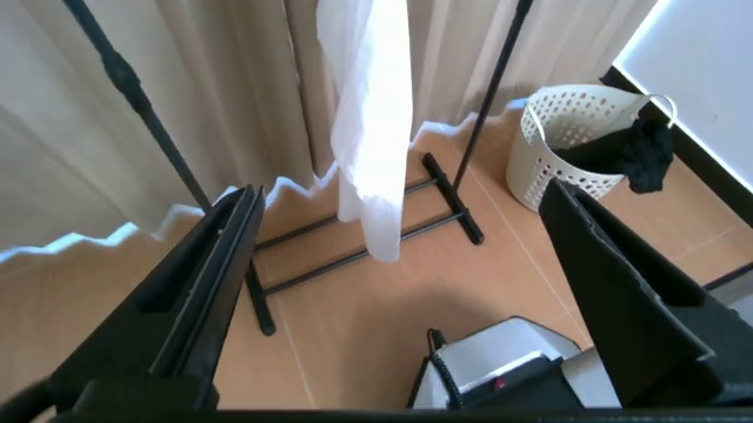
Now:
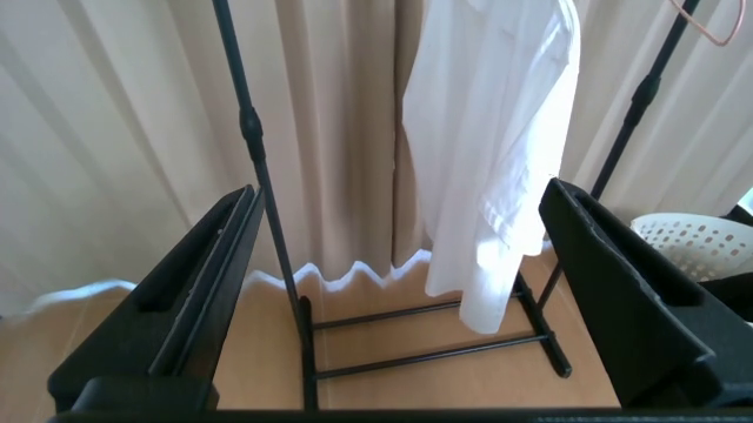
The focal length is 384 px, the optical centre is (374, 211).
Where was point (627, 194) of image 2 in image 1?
[524, 70]
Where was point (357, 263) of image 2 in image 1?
[279, 179]
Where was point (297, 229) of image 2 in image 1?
[207, 159]
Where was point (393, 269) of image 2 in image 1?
[317, 179]
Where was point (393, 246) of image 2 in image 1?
[313, 157]
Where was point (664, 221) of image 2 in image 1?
[553, 93]
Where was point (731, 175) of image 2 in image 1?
[608, 39]
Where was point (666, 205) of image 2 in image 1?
[556, 74]
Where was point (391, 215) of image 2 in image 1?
[303, 128]
